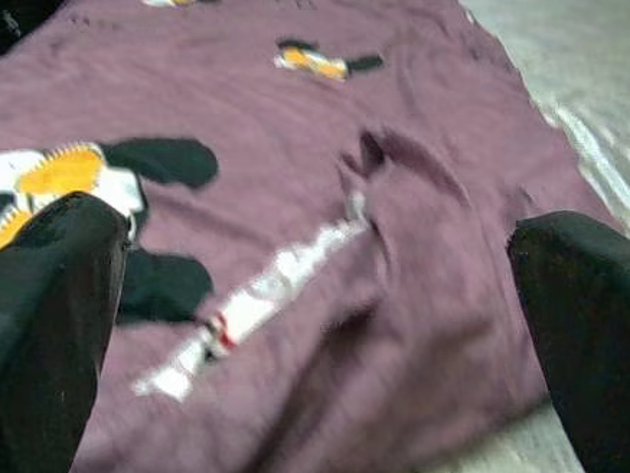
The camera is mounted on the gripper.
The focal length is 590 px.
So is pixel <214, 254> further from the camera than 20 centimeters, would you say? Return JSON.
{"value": true}
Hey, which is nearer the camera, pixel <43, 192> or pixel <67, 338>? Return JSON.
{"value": "pixel <67, 338>"}
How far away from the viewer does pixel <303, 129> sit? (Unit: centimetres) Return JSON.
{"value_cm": 56.0}
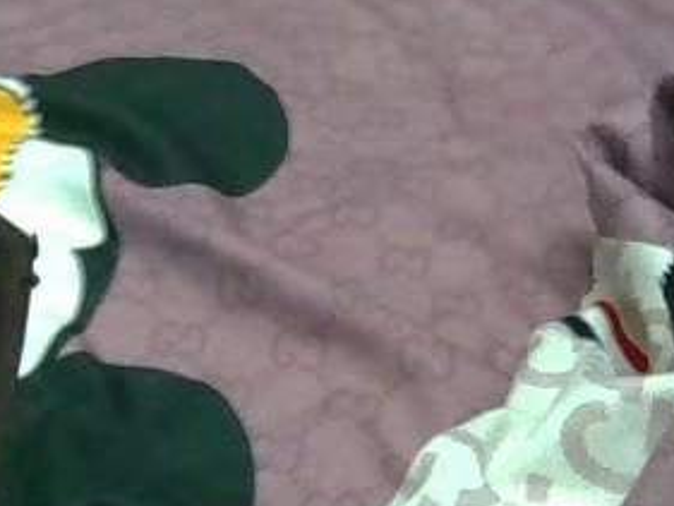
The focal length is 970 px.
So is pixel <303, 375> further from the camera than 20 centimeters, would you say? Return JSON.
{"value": true}
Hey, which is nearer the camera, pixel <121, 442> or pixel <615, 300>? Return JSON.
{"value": "pixel <121, 442>"}
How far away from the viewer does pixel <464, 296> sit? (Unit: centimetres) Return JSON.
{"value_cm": 30.0}
